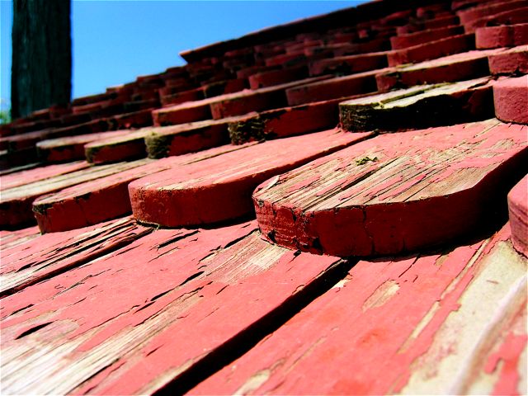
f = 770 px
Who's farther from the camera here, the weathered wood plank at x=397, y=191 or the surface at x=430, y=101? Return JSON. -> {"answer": "surface at x=430, y=101"}
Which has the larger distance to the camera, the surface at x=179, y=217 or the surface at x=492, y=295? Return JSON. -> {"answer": "surface at x=179, y=217"}
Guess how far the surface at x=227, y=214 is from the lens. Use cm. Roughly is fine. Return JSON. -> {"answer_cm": 46}
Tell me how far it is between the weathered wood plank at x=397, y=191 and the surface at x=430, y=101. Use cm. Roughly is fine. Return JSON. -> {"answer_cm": 14}
